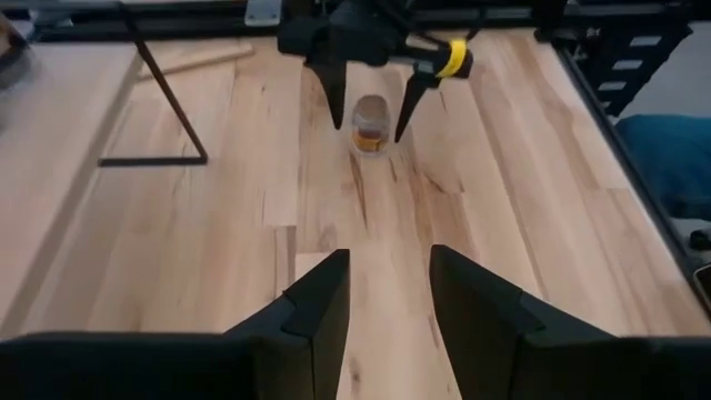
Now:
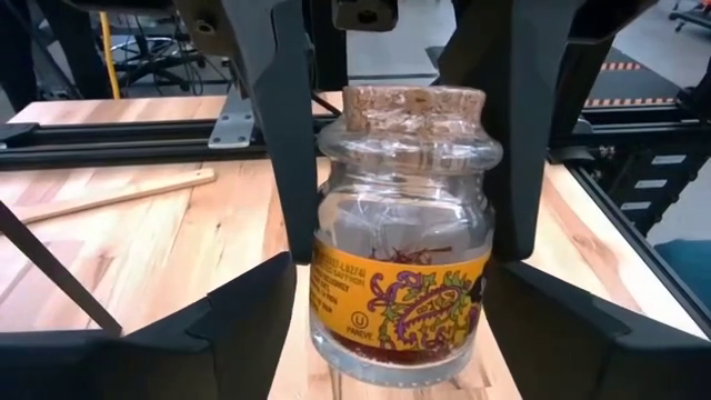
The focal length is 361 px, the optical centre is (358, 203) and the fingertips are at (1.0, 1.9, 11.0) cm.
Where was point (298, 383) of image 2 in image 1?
[335, 188]
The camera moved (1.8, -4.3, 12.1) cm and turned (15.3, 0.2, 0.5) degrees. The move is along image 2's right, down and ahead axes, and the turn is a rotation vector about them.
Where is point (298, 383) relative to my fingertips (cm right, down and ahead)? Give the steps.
Match in image 1: (335, 188)
Lens distortion: small
Without the rotation = (335, 188) rotated by (-15.3, -0.2, -0.5) degrees = (333, 286)
Parallax in y = 286 - 383 = -97 px
Pixels from centre = 286 - 203 = 83 px
Depth = (focal length * move down - pixels from centre * move ahead) / parallax = (361 * (-4.3) - 83 * 12.1) / (-97) = (-1552.3 - 1004.3) / (-97) = -2556.6 / (-97) = 26.4 cm
Right of the camera = (x - centre x) * depth / focal length = (298 - 358) * 26.4 / 361 = -4.4 cm
Down from the camera = (y - centre y) * depth / focal length = (383 - 203) * 26.4 / 361 = 13.2 cm
From the fingertips = (right, down, depth) - fingertips = (-4.4, 13.2, 26.4) - (1.0, 1.9, 11.0) = (-5.4, 11.3, 15.4) cm
Between the fingers? no
